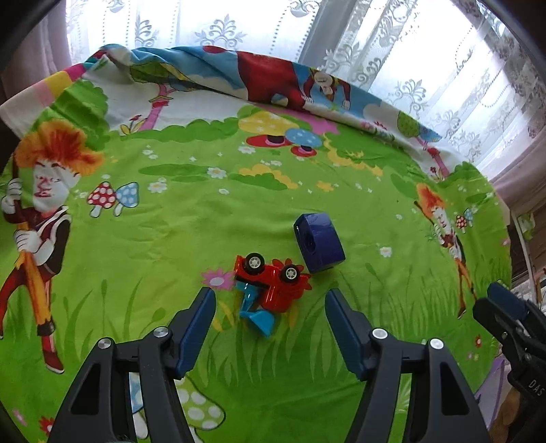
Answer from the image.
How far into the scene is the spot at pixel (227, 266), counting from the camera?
167 mm
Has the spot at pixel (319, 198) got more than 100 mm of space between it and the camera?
yes
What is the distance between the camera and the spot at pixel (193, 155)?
213 mm
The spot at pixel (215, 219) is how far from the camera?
184 mm
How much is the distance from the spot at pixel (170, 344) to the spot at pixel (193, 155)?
201 mm
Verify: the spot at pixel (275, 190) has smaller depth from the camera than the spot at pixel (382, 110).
yes
